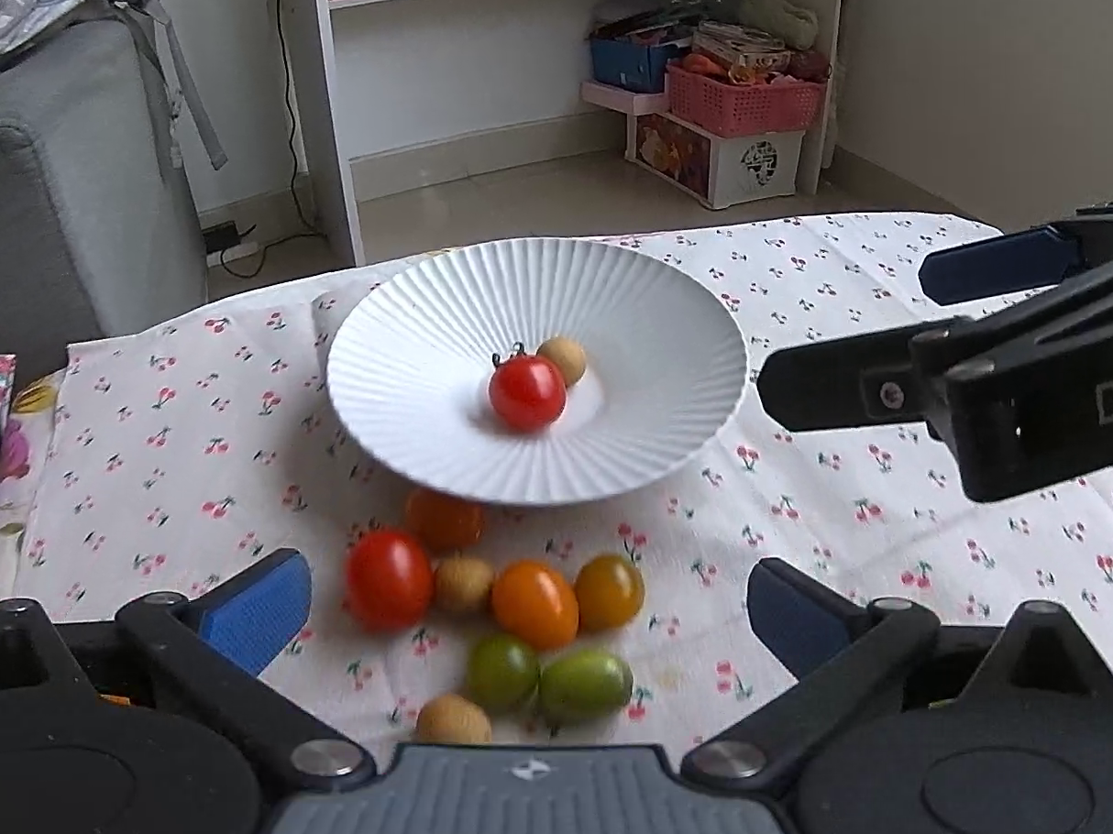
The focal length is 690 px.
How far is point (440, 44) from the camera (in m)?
1.241
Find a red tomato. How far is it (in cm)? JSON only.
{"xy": [390, 576], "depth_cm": 25.8}
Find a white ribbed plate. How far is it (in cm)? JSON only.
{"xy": [410, 365], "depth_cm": 36.4}
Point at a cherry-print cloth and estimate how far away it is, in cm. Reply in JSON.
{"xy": [201, 447], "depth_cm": 35.5}
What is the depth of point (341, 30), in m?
1.138
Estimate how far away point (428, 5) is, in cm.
117.6
